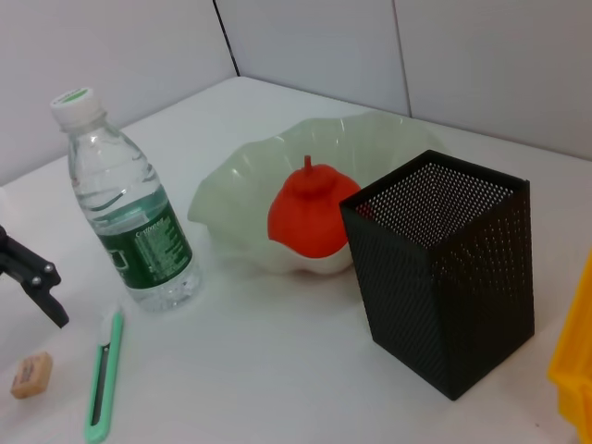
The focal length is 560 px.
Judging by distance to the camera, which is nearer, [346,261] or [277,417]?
[277,417]

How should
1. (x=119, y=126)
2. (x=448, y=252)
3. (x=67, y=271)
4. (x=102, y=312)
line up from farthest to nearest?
(x=119, y=126)
(x=67, y=271)
(x=102, y=312)
(x=448, y=252)

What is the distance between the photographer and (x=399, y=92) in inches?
24.79

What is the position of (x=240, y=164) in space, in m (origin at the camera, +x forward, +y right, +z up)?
(0.537, -0.059, 0.057)

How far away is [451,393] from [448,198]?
0.373ft

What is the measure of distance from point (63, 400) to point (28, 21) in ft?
1.811

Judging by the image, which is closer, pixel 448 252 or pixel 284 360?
pixel 448 252

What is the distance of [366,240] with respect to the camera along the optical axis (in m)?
0.303

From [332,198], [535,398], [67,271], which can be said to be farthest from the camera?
[67,271]

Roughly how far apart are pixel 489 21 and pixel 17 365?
48.1 centimetres

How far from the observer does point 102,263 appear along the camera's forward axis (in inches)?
21.34

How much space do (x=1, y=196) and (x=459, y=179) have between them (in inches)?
25.43

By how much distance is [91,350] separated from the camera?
43.9cm

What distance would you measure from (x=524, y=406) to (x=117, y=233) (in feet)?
0.944

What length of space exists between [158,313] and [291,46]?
17.65 inches

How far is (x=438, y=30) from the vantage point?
53.6 cm

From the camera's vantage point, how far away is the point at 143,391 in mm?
387

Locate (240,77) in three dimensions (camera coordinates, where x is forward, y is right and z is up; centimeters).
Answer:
(92.0, -10.2, 24.0)

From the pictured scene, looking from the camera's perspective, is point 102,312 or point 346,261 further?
point 102,312

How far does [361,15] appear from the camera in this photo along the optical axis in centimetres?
61.4

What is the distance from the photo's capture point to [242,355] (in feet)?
1.283

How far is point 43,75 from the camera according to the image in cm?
77.4

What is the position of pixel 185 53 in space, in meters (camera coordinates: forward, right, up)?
(0.873, -0.181, 0.264)
